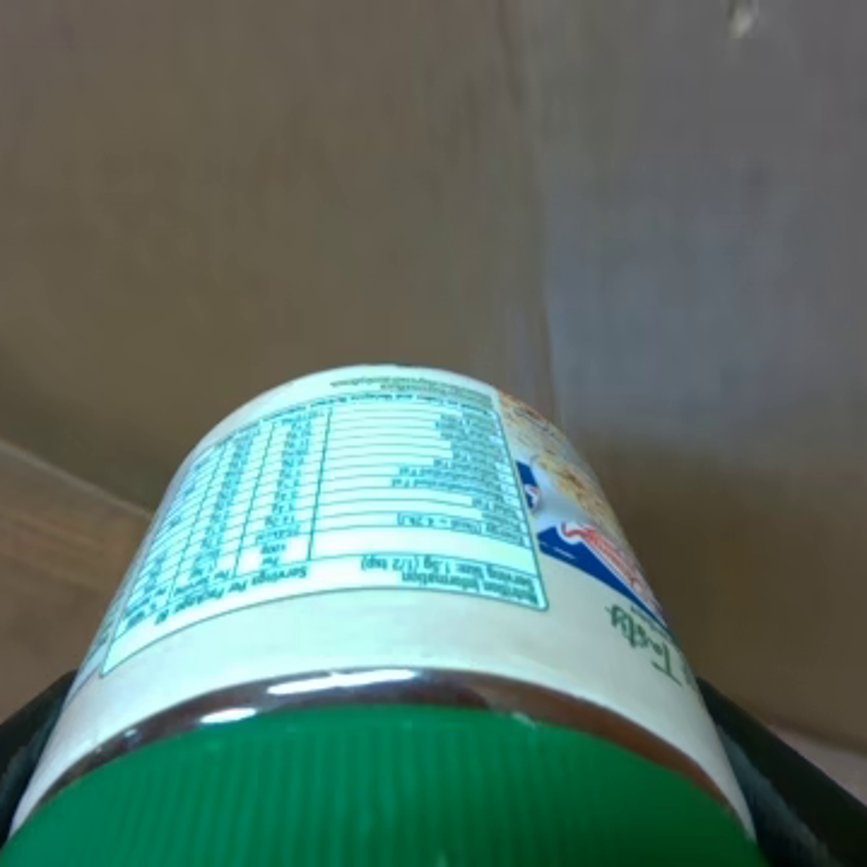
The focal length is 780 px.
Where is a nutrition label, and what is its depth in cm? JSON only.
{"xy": [355, 492], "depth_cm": 7.8}
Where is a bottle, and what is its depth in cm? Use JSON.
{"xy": [381, 687], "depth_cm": 5.9}
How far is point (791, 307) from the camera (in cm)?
17.0
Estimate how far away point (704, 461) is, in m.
0.210
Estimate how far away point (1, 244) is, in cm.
32.3
